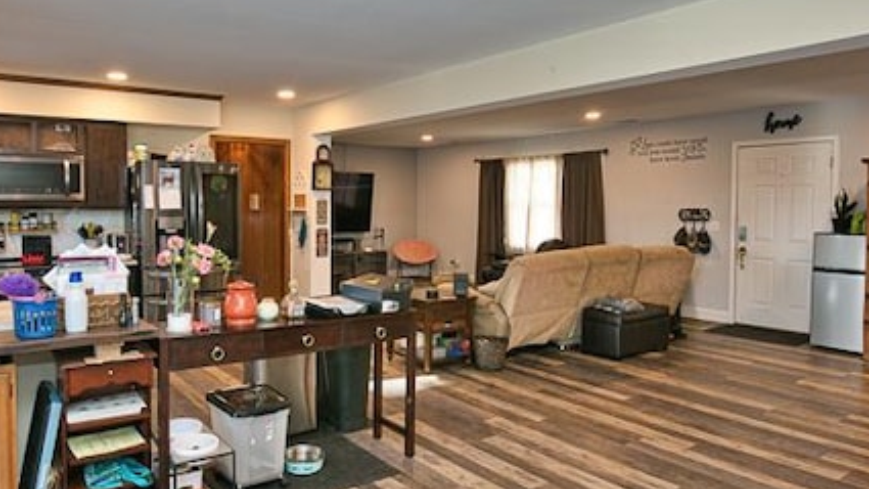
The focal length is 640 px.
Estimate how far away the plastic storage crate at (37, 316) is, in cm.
257.8
